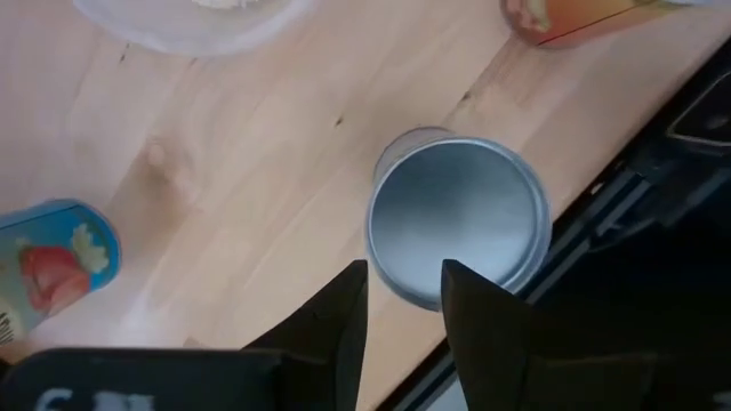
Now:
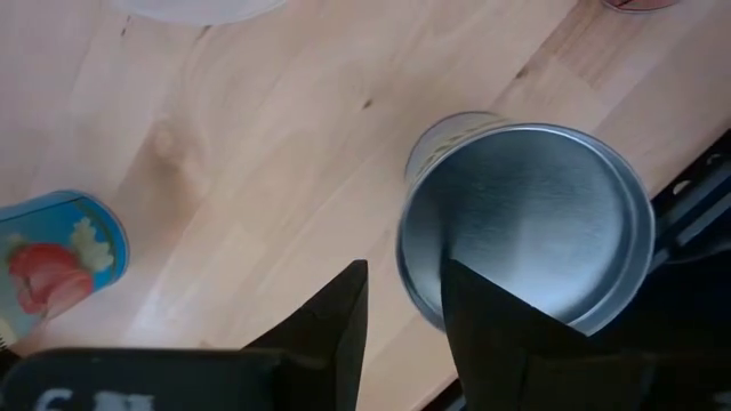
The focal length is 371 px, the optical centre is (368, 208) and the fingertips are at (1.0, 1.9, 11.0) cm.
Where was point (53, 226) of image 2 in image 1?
[54, 231]
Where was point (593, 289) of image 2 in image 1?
[513, 265]
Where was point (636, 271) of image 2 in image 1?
[539, 251]
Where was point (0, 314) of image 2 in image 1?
[14, 310]
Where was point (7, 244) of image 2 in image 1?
[16, 247]
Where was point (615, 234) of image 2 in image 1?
[526, 220]
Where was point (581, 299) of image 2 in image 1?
[505, 271]
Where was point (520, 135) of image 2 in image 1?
[456, 146]
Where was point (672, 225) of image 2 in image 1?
[591, 219]
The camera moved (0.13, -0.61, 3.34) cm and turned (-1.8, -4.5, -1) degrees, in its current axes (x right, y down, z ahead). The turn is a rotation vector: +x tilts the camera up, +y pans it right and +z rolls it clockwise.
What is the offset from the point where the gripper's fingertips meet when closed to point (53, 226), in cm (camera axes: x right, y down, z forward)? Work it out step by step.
In image 1: (54, 231)
Lens distortion: small
Without the rotation = (54, 231) rotated by (1.8, 4.5, 1) degrees = (101, 213)
Disparity in x = 101 − 53 = 48 px
Pixels from centre = 101 − 368 = -267 px
Depth = (focal length × move right − pixels from centre × move ahead) ÷ disparity = (371 × 0.13 − (-267) × 3.34) ÷ 48 = (48.23 − (-891.78)) ÷ 48 = 940.01 ÷ 48 = 19.6 cm
Right of the camera ≈ -16.9 cm
Down from the camera ≈ 0.9 cm
From the fingertips = (right, down, depth) − fingertips = (-16.9, 0.9, 19.6) − (1.0, 1.9, 11.0) = (-17.9, -1.0, 8.6) cm
Would the fingertips close on that exact spot? no
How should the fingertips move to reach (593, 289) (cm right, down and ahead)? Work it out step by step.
In image 1: (513, 265)
Lens distortion: small
Without the rotation = (513, 265) rotated by (1.8, 4.5, 1) degrees = (546, 258)
Disparity in x = 546 − 593 = -47 px
Pixels from centre = 546 − 368 = 178 px
Depth = (focal length × move right − pixels from centre × move ahead) ÷ disparity = (371 × 0.13 − 178 × 3.34) ÷ (-47) = (48.23 − 594.52) ÷ (-47) = -546.29 ÷ (-47) = 11.6 cm
Right of the camera = (x − centre x) × depth ÷ focal length = (593 − 368) × 11.6 ÷ 371 = 7.0 cm
Down from the camera = (y − centre y) × depth ÷ focal length = (289 − 208) × 11.6 ÷ 371 = 2.5 cm
From the fingertips = (right, down, depth) − fingertips = (7.0, 2.5, 11.6) − (1.0, 1.9, 11.0) = (6.0, 0.6, 0.6) cm
Would the fingertips close on that exact spot? no
